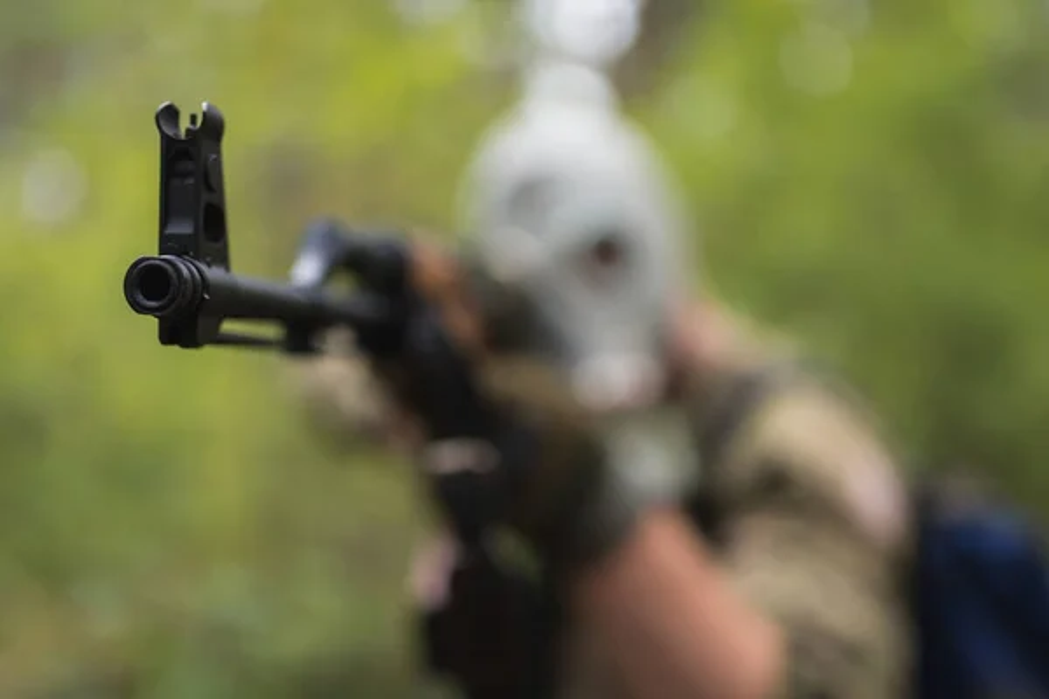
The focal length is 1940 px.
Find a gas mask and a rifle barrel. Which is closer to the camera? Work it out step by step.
Gas mask: at (583, 238), depth ≈ 145.3 cm
Rifle barrel: at (233, 296), depth ≈ 86.0 cm
Depths: 86.0 < 145.3
Closer: rifle barrel
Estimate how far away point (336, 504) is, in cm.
177.1
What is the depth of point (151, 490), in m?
1.565
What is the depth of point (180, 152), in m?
0.844
